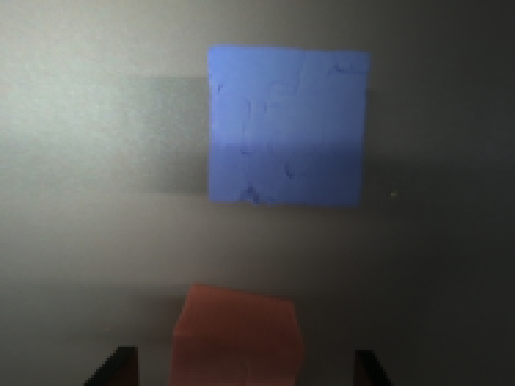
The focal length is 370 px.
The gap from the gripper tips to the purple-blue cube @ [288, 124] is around 107 millimetres.
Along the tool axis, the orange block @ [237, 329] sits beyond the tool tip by 11 millimetres.
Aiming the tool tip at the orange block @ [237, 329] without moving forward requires 5 millimetres to the left and 14 millimetres up.
